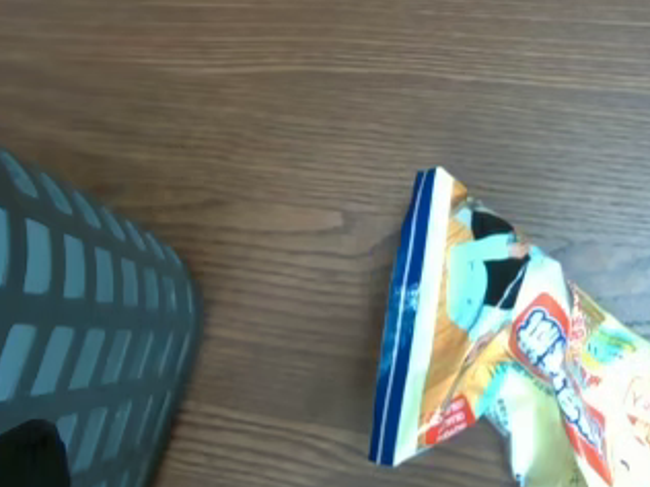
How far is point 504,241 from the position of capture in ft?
0.941

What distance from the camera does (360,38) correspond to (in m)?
0.416

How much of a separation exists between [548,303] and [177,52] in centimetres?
29.6

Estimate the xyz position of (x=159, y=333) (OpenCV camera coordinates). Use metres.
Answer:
(-0.078, 0.043, 0.335)

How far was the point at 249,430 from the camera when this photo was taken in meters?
0.394

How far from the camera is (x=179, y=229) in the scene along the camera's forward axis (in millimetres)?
427

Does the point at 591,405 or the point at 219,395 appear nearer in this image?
the point at 591,405

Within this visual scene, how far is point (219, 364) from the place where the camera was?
40.5 centimetres

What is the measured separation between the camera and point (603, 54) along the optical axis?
0.374 metres

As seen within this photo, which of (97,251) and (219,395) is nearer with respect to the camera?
(97,251)

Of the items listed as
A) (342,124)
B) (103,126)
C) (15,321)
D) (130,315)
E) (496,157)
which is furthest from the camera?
(103,126)

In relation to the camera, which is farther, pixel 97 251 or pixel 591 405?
pixel 591 405

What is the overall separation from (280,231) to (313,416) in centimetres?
11.0

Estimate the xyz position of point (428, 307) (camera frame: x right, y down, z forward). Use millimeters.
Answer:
(46, 28, 290)

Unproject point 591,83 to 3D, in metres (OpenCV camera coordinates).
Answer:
(0.156, -0.094, 0.373)

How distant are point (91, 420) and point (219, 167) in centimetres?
18.4

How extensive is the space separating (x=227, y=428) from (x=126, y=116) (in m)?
0.210

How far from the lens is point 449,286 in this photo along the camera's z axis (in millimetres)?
289

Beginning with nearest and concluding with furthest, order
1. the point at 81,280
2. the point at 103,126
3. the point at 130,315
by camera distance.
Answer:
the point at 81,280 → the point at 130,315 → the point at 103,126

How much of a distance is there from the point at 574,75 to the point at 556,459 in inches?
8.57

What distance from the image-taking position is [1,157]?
0.231m

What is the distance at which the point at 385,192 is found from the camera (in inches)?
15.58

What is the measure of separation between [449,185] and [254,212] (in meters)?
0.150
